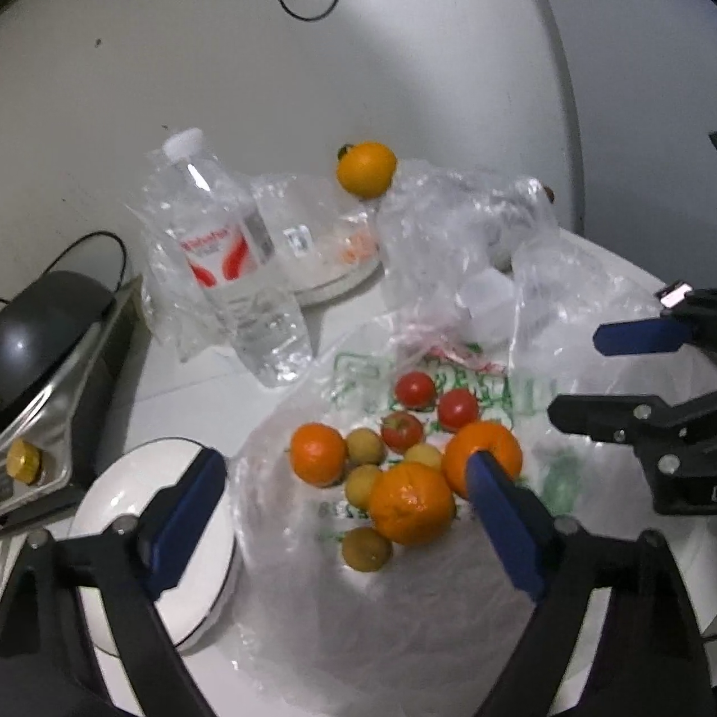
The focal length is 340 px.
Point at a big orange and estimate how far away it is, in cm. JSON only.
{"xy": [316, 445], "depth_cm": 19.8}
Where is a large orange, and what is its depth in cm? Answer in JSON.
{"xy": [412, 503], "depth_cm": 15.4}
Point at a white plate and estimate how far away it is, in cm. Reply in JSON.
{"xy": [191, 607], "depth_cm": 15.7}
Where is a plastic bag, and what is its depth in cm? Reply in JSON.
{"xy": [444, 224], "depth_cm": 22.8}
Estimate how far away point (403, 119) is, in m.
0.502
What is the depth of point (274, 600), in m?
0.149
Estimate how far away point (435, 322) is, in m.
0.221
